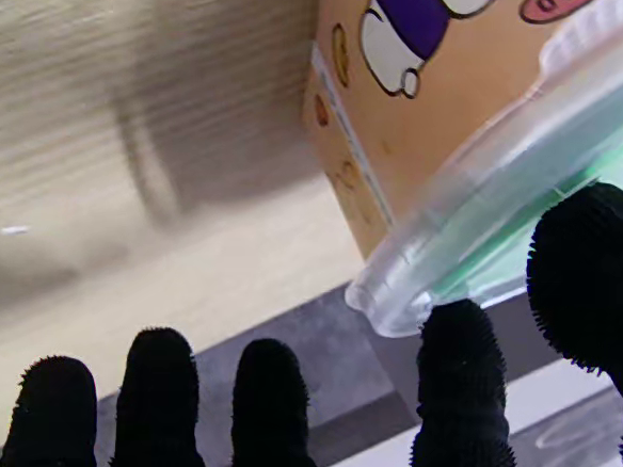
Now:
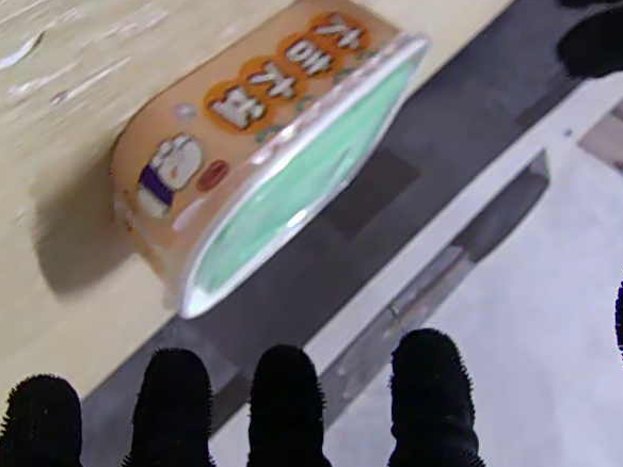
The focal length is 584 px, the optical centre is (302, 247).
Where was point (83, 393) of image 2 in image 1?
[203, 347]
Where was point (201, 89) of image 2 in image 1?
out of view
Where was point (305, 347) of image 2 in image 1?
[497, 389]
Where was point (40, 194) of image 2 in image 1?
out of view
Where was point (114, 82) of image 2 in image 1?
out of view
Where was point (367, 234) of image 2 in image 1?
out of view
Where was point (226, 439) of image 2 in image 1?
out of view
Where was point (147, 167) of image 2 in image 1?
out of view
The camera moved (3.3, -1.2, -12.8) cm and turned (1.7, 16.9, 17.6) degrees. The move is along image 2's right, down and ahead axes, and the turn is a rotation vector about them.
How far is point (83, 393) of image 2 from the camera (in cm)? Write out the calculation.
Match in image 1: (203, 347)
Lens distortion: small
Corrected for the turn = (203, 347) rotated by (-1.7, -16.9, -17.6) degrees = (55, 431)
Parallax in y = 431 - 393 = 38 px
Pixels from centre = 431 - 247 = 184 px
Depth = (focal length * move down - pixels from centre * move ahead) / parallax = (584 * (-1.2) - 184 * (-12.8)) / 38 = (-700.8 - (-2355.2)) / 38 = 1654.4 / 38 = 43.5 cm
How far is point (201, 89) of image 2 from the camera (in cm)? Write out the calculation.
Match in image 1: out of view, so can't triangulate
Depth by eye: about 22.7 cm
